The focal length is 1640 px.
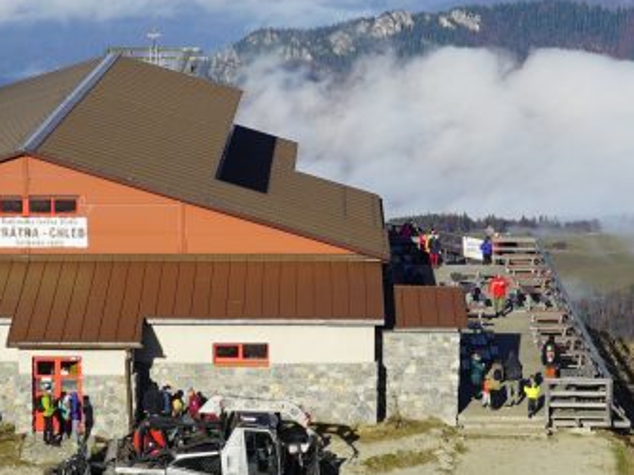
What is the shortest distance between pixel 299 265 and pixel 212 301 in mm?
3252

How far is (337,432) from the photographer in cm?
4413

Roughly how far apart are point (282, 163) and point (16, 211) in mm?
14181

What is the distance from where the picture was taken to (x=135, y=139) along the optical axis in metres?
51.5

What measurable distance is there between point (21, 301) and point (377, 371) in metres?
9.86

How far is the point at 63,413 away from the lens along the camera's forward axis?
42826 millimetres

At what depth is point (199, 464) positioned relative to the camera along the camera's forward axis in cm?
3806

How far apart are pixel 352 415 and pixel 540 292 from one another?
1449 cm

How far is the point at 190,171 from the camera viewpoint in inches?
1943

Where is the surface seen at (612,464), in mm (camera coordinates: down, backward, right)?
(5870, -42963, 7627)

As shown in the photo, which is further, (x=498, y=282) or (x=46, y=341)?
(x=498, y=282)

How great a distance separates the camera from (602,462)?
1695 inches

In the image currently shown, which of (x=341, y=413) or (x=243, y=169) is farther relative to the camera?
(x=243, y=169)

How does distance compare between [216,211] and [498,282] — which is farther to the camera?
[498,282]

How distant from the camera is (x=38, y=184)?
4617 cm

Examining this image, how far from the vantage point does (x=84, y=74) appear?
6397cm

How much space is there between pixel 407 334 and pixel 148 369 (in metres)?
7.12

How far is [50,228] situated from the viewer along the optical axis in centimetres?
4622

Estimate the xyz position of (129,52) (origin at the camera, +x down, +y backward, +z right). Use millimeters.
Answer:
(-8668, -76181, -8758)

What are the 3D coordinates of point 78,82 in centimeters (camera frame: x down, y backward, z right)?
(-584, -6130, -898)

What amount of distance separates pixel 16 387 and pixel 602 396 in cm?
1601
